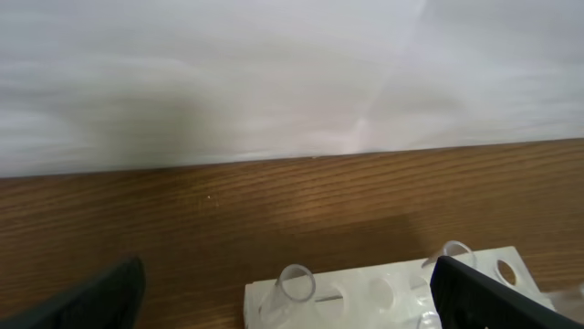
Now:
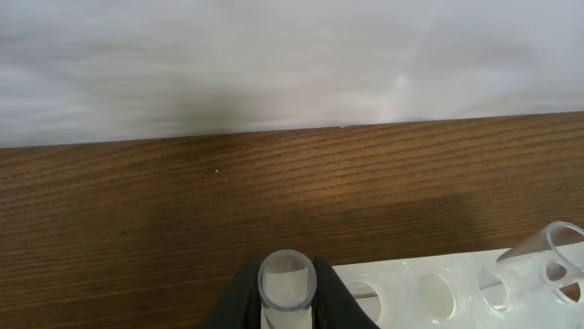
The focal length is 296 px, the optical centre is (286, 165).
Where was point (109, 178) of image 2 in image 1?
[113, 205]
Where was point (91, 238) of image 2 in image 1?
[99, 259]
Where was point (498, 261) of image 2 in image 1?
[422, 267]
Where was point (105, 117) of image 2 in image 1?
[109, 151]
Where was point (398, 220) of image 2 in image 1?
[360, 236]
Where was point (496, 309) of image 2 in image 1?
[421, 300]
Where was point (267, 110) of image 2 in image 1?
[252, 145]
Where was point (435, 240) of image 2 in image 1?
[389, 252]
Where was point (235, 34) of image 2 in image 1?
[231, 90]
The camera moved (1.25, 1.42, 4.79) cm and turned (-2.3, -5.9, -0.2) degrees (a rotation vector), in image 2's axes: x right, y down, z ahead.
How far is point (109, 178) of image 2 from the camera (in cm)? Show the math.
Match in image 1: (113, 205)
Lens distortion: small
With the camera's turn undone = (113, 205) rotated by (2.3, 5.9, 0.2) degrees = (152, 191)
Disparity in x = 152 - 109 = 43 px
Pixels from centre = 152 - 286 = -134 px
Depth = (focal length * move right - pixels from centre * move ahead) / disparity = (296 * 1.25 - (-134) * 4.79) / 43 = (370 - (-641.86)) / 43 = 1011.86 / 43 = 23.5 cm
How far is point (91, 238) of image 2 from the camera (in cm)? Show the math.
Match in image 1: (99, 259)
Lens distortion: small
With the camera's turn undone = (99, 259) rotated by (2.3, 5.9, 0.2) degrees = (141, 241)
Disparity in x = 141 - 91 = 50 px
Pixels from centre = 141 - 286 = -145 px
Depth = (focal length * move right - pixels from centre * move ahead) / disparity = (296 * 1.25 - (-145) * 4.79) / 50 = (370 - (-694.55)) / 50 = 1064.55 / 50 = 21.3 cm
